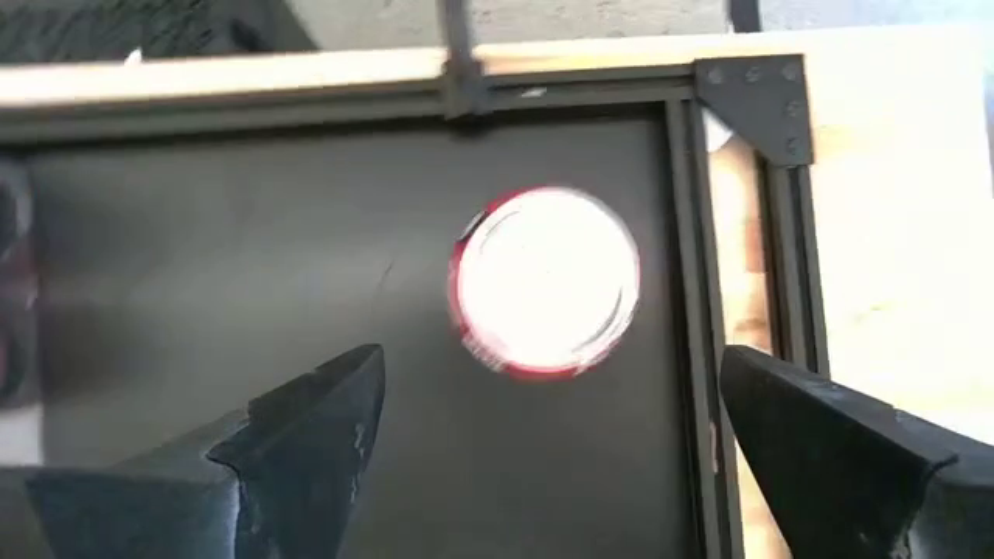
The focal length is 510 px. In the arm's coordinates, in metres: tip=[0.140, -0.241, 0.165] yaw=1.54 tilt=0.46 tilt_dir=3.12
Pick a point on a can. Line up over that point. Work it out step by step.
Can: at (545, 283)
Where the gripper would land: (538, 357)
Offset right in the picture ≈ 0.002 m
Offset up in the picture ≈ 0.023 m
Picture right, in the arm's axes = (cos(yaw), sin(yaw)) = (cos(1.54), sin(1.54)) = (0.031, 1.000)
Picture up, in the arm's axes = (-sin(yaw), cos(yaw)) = (-1.000, 0.031)
Move = offset right · picture right + offset up · picture up = 0.002 · (0.031, 1.000) + 0.023 · (-1.000, 0.031) = (-0.023, 0.003) m
Goal = tip + move = (0.140, -0.241) + (-0.023, 0.003) = (0.117, -0.238) m
Distance to move = √((-0.023)² + 0.003²) = 0.023 m
Already lined up (within 0.02 m)? 0.023 ≥ 0.02, so no
